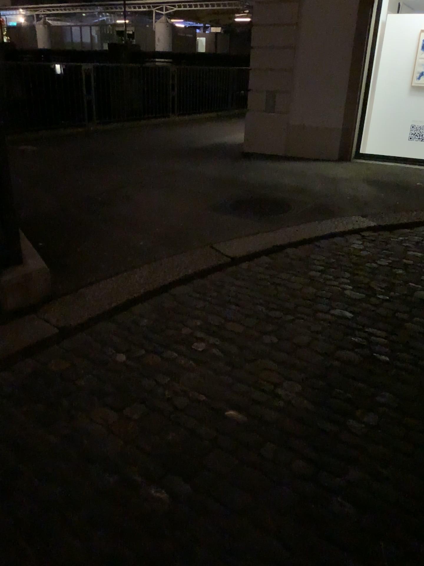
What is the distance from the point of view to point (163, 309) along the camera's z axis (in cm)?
284

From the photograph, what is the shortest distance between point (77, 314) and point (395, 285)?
2.02 m

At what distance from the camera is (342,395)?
2.05 meters

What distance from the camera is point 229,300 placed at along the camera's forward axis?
293 cm

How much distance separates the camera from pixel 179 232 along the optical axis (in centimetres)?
391

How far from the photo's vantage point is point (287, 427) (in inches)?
74.2

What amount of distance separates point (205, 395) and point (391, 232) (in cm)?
268

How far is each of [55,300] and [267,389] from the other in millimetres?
1425

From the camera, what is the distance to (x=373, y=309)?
9.10 ft

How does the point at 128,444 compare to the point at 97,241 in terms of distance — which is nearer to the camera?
the point at 128,444

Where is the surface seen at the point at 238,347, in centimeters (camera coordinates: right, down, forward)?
(14, 37, 244)

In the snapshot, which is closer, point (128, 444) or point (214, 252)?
point (128, 444)

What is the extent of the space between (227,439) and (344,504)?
480 millimetres

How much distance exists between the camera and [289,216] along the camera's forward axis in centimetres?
437

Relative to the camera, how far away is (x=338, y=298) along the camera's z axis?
2.92m

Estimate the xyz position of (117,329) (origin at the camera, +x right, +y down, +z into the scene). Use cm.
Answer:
(-53, 29, 262)

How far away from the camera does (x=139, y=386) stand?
2.15 m

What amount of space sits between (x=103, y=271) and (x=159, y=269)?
38cm

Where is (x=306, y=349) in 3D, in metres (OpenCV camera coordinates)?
(0.49, 0.37, 2.40)

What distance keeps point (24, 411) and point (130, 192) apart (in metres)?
3.16
